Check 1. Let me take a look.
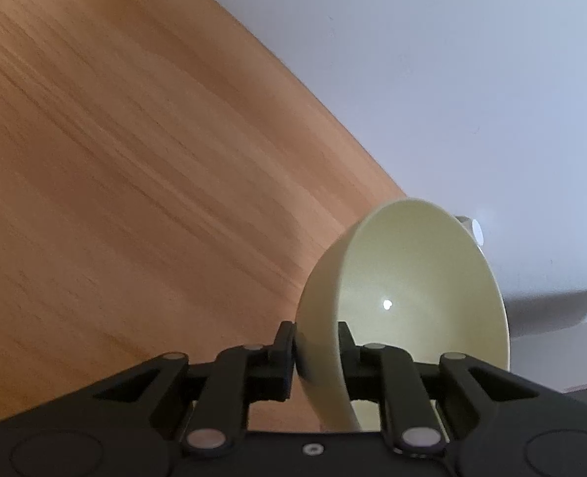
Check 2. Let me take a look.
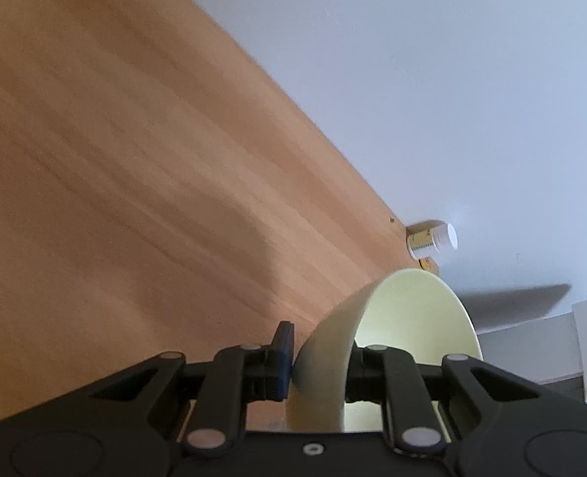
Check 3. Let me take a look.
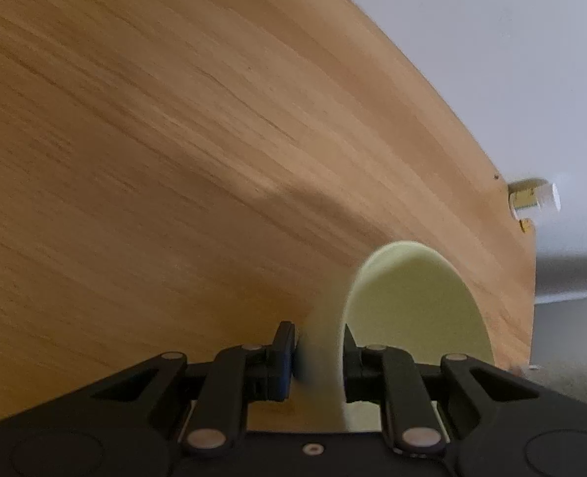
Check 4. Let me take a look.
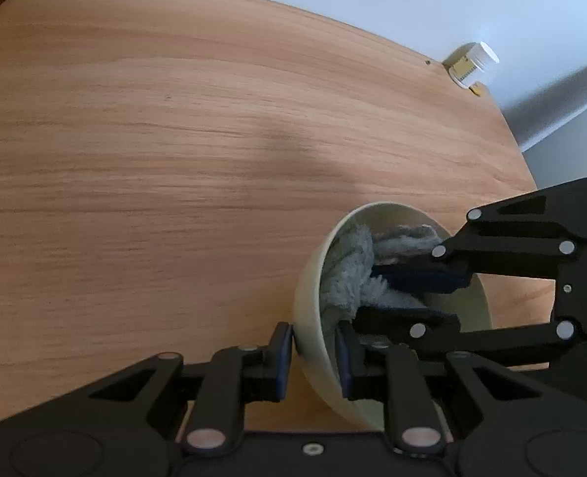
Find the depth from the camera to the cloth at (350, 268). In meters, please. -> 0.164 m.
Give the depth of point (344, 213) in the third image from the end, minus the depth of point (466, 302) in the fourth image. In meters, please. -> 0.238 m.
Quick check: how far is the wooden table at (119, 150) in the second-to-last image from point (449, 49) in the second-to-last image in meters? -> 0.319 m.
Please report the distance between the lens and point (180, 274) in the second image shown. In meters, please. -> 0.247 m.
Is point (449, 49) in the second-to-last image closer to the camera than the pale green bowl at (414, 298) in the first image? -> Nope.
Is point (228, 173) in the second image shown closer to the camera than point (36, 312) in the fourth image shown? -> Nope.
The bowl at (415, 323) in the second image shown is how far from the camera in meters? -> 0.186 m.
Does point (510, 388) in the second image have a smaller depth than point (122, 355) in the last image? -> Yep.
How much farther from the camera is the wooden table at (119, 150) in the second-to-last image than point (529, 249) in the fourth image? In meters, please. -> 0.032 m.
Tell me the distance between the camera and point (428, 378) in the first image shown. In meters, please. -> 0.089 m.
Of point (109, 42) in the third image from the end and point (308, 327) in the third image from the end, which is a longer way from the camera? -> Point (308, 327) in the third image from the end.
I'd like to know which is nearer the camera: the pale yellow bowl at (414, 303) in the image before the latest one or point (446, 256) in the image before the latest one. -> The pale yellow bowl at (414, 303) in the image before the latest one.
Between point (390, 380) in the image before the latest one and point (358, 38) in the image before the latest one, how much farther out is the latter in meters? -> 0.211 m.
